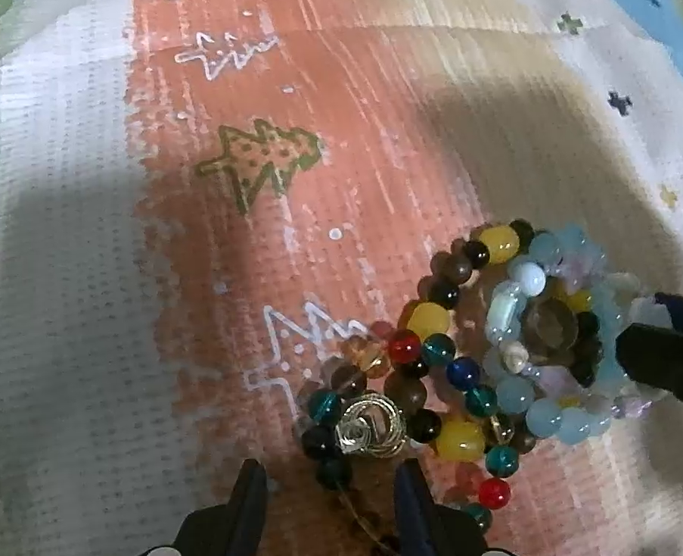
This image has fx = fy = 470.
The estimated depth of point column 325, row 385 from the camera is 0.127 m.
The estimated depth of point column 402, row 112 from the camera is 0.171 m.
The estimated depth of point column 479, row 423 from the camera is 0.126 m.
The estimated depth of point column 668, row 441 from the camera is 0.135 m.
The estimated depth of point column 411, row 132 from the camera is 0.168 m.
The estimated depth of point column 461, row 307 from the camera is 0.144 m.
